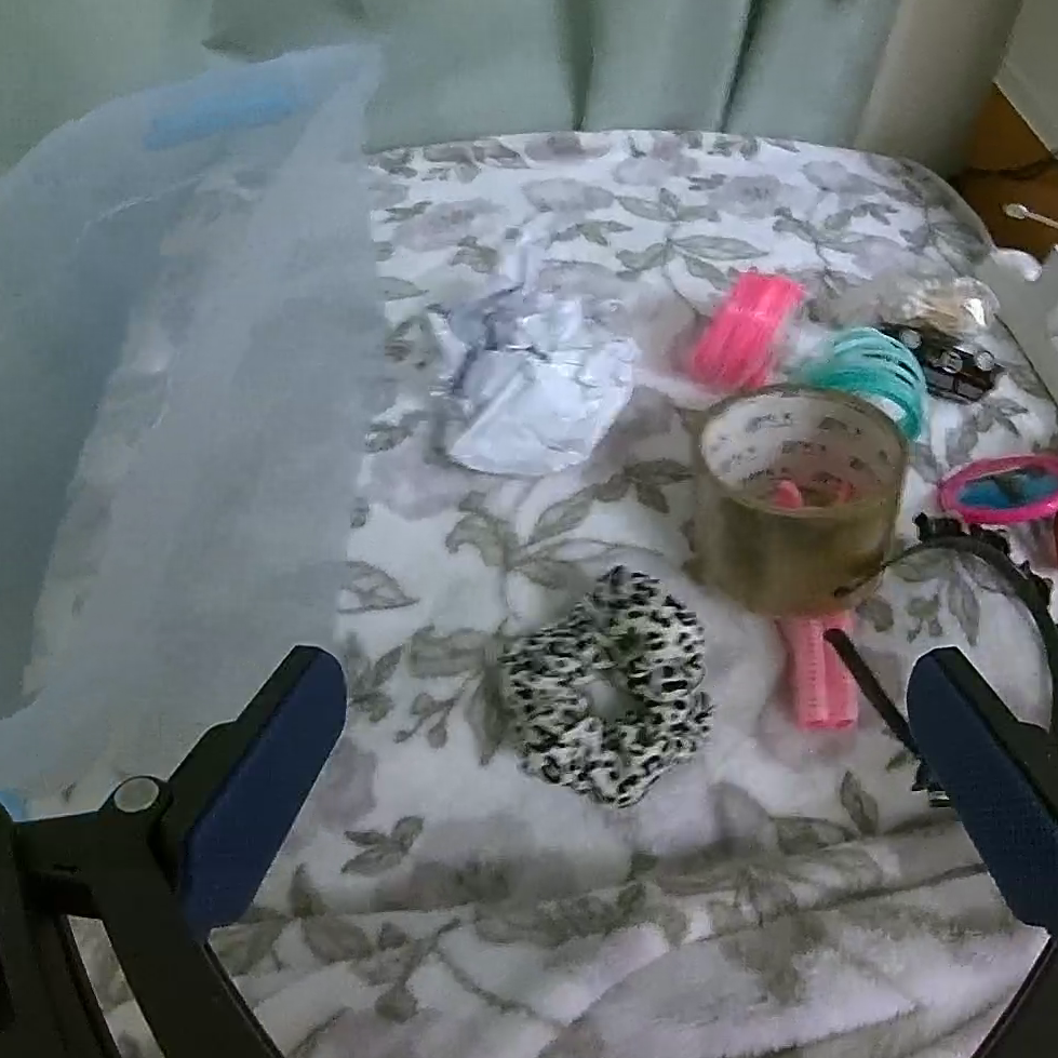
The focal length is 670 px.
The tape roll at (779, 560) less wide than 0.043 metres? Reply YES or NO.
NO
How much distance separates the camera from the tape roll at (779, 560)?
Close to 22.8 centimetres.
